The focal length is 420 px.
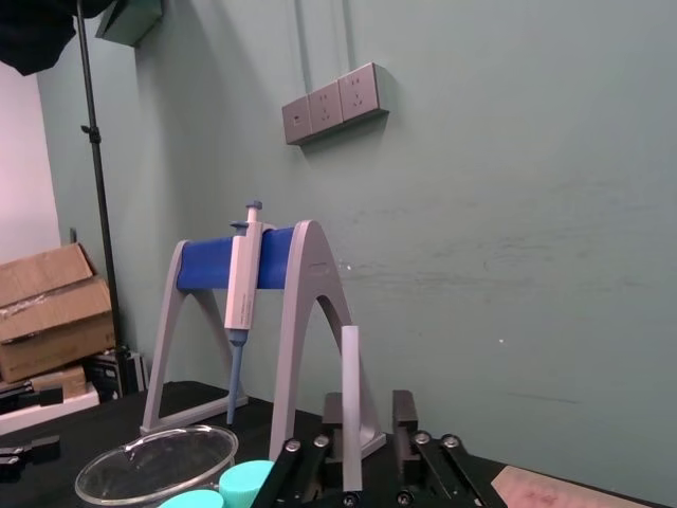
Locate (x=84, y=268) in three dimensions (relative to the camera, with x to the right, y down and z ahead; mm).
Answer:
(-1059, 31, 1694)

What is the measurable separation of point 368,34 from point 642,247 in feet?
1.975

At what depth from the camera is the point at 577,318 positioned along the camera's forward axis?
1.996 ft

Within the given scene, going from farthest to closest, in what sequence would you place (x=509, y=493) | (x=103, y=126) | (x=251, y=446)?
(x=103, y=126) → (x=251, y=446) → (x=509, y=493)

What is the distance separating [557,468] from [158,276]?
4.541 ft

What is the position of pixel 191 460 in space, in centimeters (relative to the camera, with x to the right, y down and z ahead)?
(-10.7, 14.3, 29.5)

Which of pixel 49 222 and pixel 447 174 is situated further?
pixel 49 222

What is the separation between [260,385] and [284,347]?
808 mm

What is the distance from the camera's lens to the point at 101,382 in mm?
1638

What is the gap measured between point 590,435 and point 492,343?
0.188 metres

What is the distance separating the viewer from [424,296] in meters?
0.779

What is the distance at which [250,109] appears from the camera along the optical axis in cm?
107.0

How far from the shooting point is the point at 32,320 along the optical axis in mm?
1546

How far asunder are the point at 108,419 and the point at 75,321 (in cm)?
117.3

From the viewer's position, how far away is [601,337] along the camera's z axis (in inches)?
23.21

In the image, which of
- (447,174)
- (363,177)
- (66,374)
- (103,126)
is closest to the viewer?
(447,174)

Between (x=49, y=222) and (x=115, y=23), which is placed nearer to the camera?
(x=115, y=23)

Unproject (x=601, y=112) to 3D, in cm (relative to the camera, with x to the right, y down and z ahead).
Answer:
(35.4, -20.3, 56.4)

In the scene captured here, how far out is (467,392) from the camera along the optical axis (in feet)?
2.423

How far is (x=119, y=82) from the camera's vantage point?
1.595m

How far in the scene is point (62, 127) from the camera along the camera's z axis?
2.161 metres

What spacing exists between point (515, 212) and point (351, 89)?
0.389 meters

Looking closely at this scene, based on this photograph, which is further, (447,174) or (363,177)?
(363,177)
